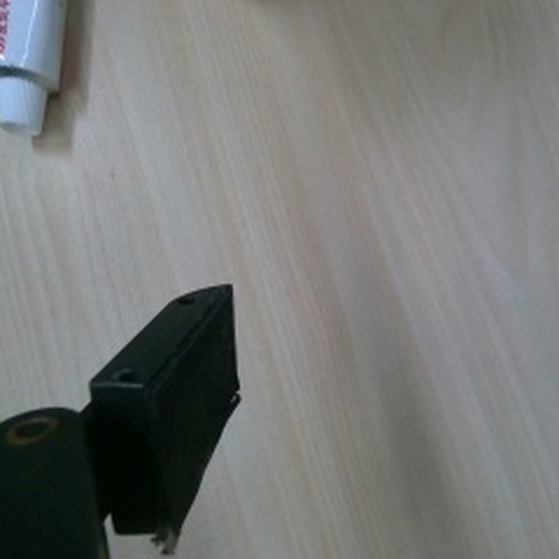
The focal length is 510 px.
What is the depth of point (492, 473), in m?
0.200
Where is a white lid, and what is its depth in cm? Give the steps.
Pixel: (22, 96)
Edge pixels: (16, 130), (24, 77)
Size in pixels = sqrt((24 - 16)**2 + (130 - 77)**2) = 54 px
Physical size ~ 1.9 cm
Distance from the camera = focal length * physical size / size in pixels = 510 * 1.9 / 54 = 17.9 cm
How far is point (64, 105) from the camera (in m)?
0.194
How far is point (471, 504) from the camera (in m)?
0.198
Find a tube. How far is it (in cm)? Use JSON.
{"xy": [22, 43], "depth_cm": 17.5}
